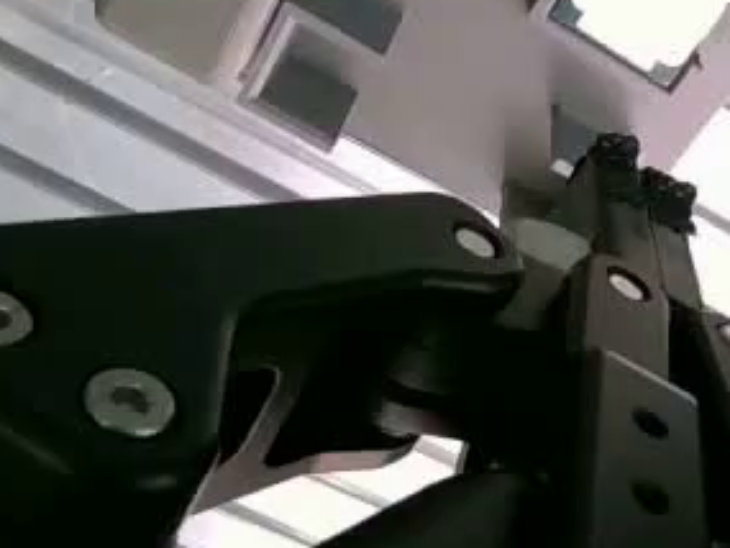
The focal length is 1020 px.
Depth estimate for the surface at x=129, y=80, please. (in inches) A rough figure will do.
15
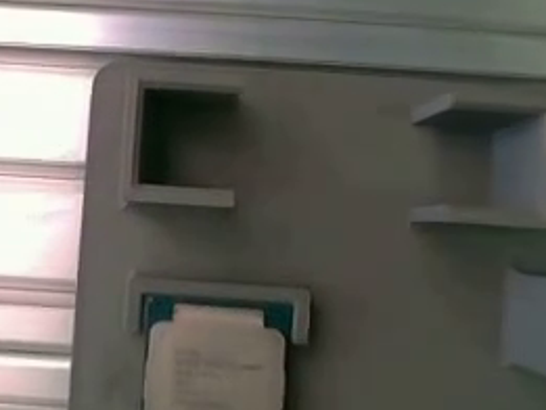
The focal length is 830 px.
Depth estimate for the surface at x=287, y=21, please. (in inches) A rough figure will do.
11
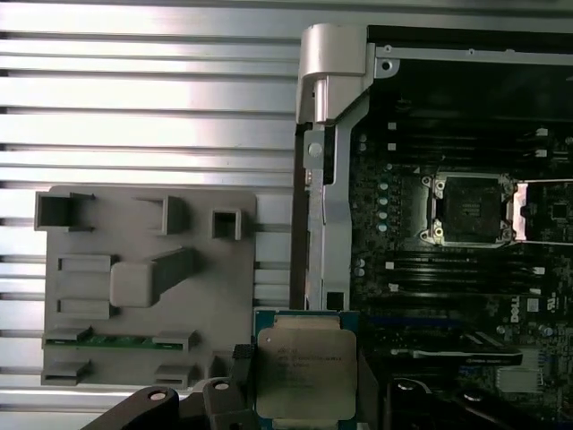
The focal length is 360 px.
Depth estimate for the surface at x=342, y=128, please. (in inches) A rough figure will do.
9
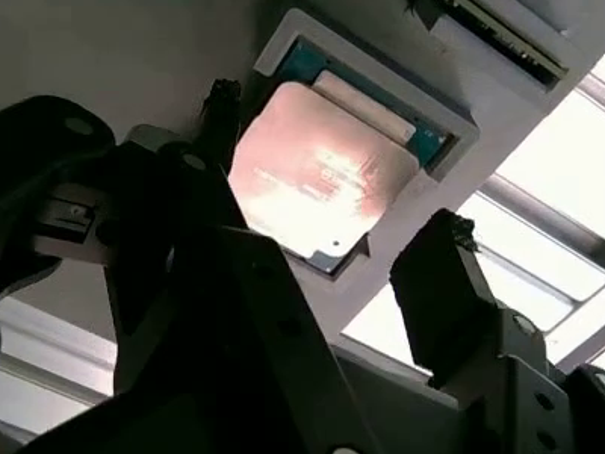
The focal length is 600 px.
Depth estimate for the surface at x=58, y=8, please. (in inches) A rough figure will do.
6
